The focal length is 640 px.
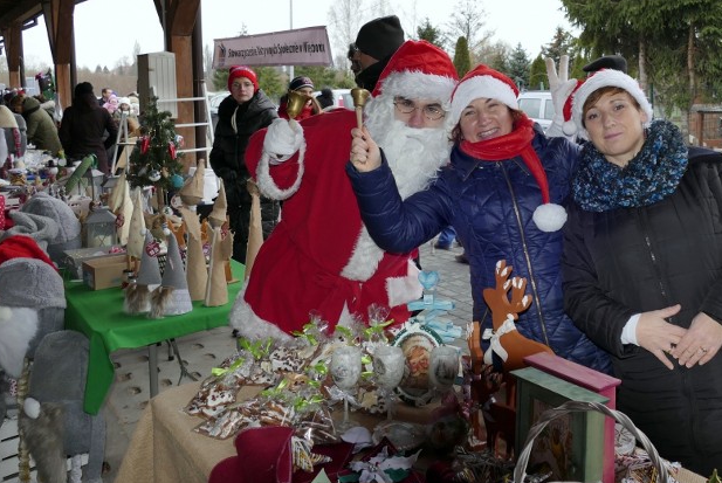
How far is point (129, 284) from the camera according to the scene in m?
2.62

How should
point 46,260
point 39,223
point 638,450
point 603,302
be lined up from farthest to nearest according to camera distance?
point 39,223, point 46,260, point 603,302, point 638,450

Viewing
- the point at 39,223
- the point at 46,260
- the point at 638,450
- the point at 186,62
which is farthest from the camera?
the point at 186,62

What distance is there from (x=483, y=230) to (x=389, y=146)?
1.99ft

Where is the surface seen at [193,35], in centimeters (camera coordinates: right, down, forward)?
(-185, -227, 712)

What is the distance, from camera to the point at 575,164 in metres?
1.78

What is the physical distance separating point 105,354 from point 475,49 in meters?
24.3

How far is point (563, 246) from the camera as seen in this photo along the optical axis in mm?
1673

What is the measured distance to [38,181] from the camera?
5068mm

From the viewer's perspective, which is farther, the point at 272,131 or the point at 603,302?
the point at 272,131

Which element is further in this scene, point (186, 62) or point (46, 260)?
point (186, 62)

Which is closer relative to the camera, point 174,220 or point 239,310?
point 239,310

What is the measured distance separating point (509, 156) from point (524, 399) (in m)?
0.82

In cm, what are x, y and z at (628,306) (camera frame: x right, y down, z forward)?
(63, 15, 152)

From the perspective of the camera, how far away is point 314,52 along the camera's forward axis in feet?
22.7

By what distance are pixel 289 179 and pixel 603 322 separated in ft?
3.99

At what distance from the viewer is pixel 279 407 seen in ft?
5.03

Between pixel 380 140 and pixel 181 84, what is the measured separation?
5251 mm

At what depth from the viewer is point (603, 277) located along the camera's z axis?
1563mm

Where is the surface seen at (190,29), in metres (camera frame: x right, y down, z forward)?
(-1.85, -2.29, 6.96)

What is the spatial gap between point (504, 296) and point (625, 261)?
35 centimetres

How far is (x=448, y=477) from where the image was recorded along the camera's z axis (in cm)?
117

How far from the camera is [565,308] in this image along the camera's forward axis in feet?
5.29
